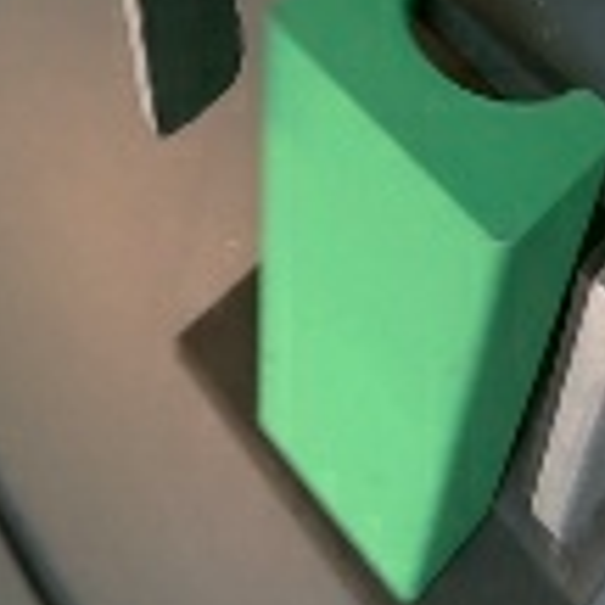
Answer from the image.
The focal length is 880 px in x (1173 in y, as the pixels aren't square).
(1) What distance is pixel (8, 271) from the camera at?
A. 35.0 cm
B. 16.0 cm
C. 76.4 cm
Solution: A
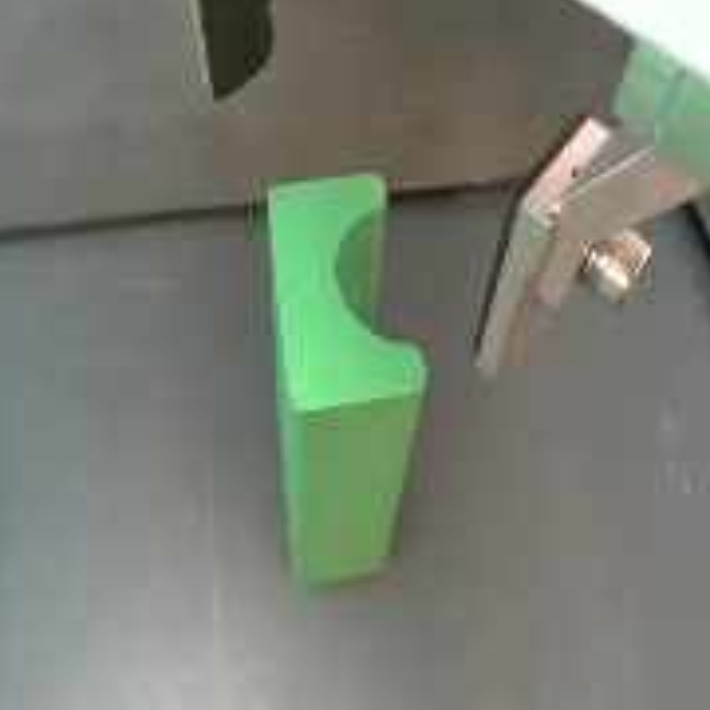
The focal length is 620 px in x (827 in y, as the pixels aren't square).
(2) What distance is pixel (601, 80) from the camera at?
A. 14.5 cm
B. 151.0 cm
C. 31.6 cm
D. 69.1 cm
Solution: C
